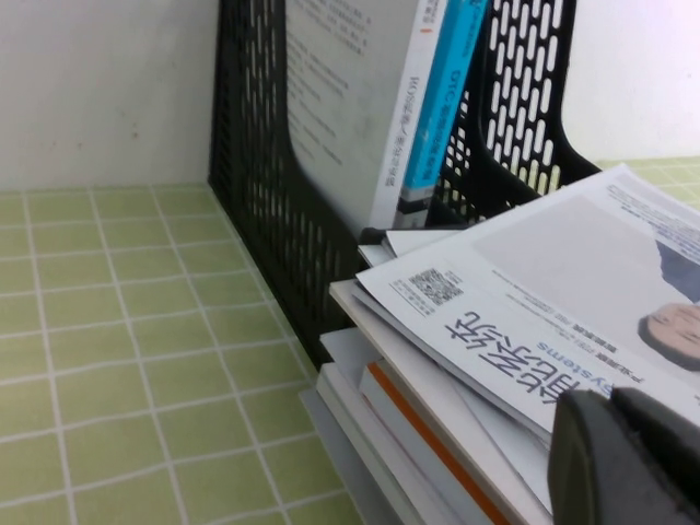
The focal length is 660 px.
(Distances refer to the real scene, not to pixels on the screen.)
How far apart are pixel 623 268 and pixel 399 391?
17.3cm

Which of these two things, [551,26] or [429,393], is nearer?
[429,393]

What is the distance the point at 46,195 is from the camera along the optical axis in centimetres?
55.2

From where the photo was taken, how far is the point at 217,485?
35.3cm

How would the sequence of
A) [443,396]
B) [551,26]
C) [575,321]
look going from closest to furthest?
1. [443,396]
2. [575,321]
3. [551,26]

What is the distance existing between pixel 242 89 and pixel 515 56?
0.774 ft

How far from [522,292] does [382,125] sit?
0.380 ft

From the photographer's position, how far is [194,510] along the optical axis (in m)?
0.339

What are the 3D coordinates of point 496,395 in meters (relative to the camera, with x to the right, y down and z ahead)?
(0.060, 0.053, 0.281)

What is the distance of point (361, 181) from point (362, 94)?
0.048 m

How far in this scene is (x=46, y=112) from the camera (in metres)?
0.529

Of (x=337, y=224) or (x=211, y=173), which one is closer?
(x=337, y=224)

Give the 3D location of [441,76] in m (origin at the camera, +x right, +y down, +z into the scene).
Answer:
(0.046, -0.100, 0.347)

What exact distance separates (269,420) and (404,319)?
0.131 m

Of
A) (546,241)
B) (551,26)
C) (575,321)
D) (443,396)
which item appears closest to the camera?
(443,396)

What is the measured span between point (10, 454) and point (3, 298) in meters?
0.134

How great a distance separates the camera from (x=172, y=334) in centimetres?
44.3

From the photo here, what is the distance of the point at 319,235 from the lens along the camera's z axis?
1.397 ft

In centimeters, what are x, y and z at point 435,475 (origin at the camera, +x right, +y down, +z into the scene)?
(3.6, 8.9, 28.9)

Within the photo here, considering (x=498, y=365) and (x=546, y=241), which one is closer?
(x=498, y=365)

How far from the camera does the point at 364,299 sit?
0.325m

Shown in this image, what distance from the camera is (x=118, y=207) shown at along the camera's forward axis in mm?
559

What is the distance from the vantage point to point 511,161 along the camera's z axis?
598 mm
